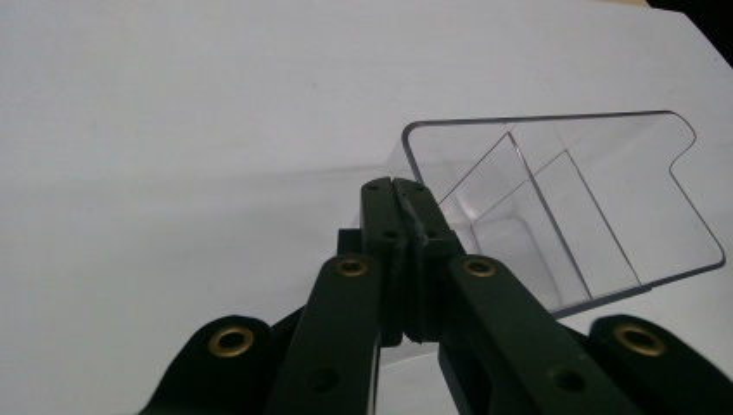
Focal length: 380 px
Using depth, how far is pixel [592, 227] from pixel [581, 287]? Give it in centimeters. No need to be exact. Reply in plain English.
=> Measured in 3D, the distance from pixel [592, 227] to pixel [581, 287] is 5 cm.
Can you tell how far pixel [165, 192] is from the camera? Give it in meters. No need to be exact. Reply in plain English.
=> Pixel [165, 192] has a depth from the camera of 0.18 m.
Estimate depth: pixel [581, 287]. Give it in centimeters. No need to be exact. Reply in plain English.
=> Measured from the camera, pixel [581, 287] is 23 cm away.
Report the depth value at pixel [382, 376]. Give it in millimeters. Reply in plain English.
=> The camera is separated from pixel [382, 376] by 174 mm.
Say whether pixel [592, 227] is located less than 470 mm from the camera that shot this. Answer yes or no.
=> yes
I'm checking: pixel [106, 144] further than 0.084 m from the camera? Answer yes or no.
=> yes
